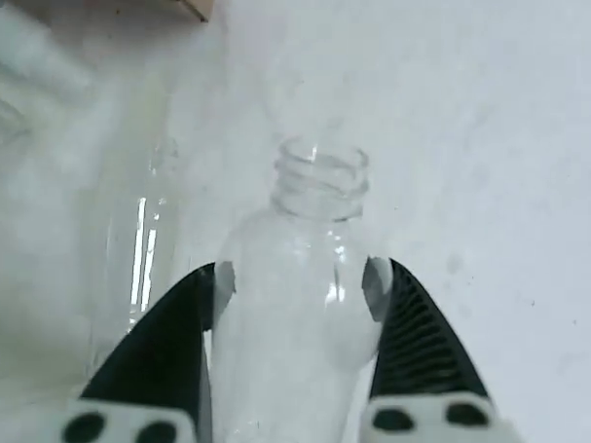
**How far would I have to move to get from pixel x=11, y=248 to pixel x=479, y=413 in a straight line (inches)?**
9

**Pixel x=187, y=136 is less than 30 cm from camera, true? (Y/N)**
Y.

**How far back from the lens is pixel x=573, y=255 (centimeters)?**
23

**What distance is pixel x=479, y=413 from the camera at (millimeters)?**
77

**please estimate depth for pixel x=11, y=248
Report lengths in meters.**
0.23

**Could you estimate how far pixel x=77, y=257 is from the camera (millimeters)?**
230

